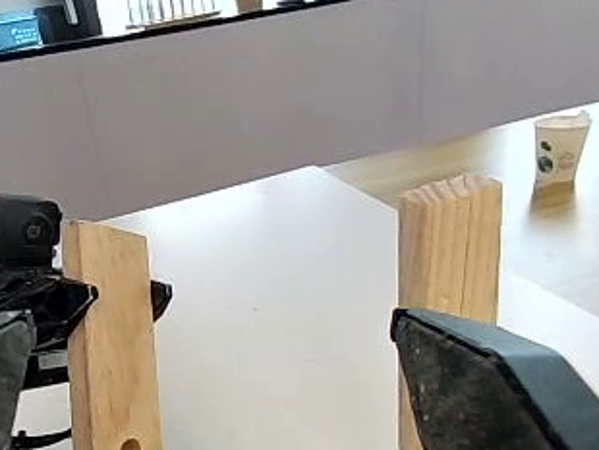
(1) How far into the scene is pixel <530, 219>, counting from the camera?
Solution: Looks like 0.800 metres.
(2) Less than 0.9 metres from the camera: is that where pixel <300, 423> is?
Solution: yes
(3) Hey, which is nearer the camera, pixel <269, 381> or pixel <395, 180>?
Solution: Going with pixel <269, 381>.
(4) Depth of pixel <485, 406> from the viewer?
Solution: 0.074 metres from the camera.
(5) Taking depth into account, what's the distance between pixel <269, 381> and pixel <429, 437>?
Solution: approx 0.438 metres
